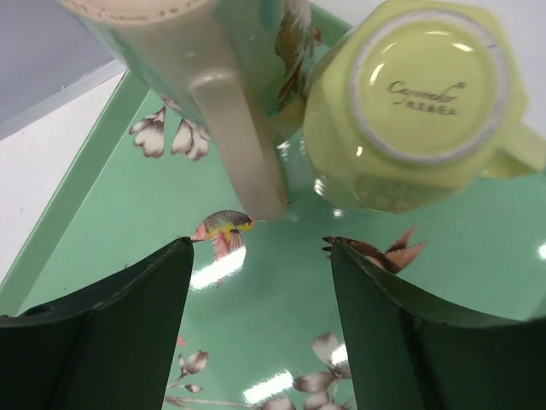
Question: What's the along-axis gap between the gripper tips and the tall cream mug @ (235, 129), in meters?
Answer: 0.022

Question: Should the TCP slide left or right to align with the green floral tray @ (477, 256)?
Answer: right

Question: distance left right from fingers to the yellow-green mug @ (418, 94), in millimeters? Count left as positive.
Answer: -51

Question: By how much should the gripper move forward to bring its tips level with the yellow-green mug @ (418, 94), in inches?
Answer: 0.5

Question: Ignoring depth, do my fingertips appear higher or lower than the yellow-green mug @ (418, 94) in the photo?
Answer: lower

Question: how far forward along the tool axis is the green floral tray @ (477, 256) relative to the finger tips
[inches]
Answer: 1.1

